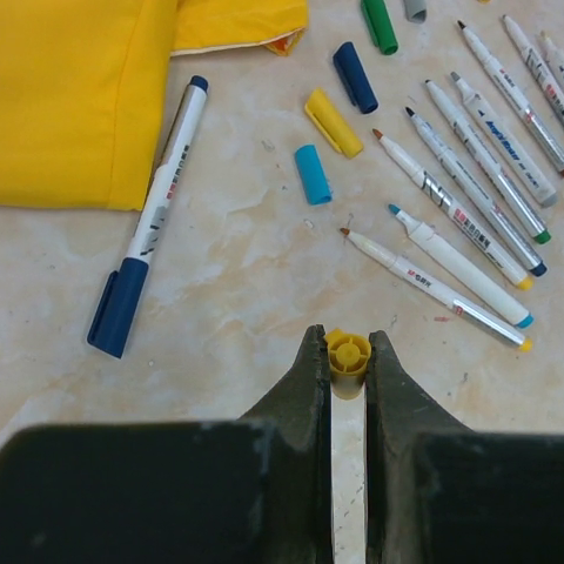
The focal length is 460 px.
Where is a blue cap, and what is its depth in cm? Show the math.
Pixel: (348, 65)
Endpoints: (340, 47), (368, 113)
Apparent size = sqrt((368 - 340)**2 + (113 - 47)**2) = 72 px
Physical size ~ 4.2 cm
Distance from the camera = focal length * physical size / apparent size = 460 * 4.2 / 72 = 26.8 cm
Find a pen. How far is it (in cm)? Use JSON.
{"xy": [397, 264], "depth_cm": 24.9}
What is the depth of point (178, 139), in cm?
21.5
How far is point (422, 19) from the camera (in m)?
0.308
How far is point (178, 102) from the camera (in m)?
0.229
